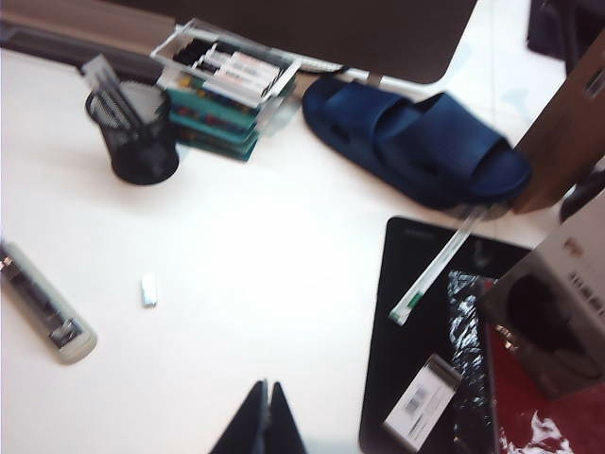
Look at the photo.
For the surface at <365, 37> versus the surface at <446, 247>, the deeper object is the surface at <365, 37>.
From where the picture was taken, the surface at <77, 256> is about 47.6 centimetres away.
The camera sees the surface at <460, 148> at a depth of 50.8 centimetres.
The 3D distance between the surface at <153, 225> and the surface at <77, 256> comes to 8.5 centimetres.
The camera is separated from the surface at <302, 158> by 59.7 centimetres.
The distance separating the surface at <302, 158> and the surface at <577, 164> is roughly 33.3 centimetres.
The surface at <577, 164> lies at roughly 49.7 centimetres from the camera.
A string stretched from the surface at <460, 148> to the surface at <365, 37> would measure 24.4 centimetres.
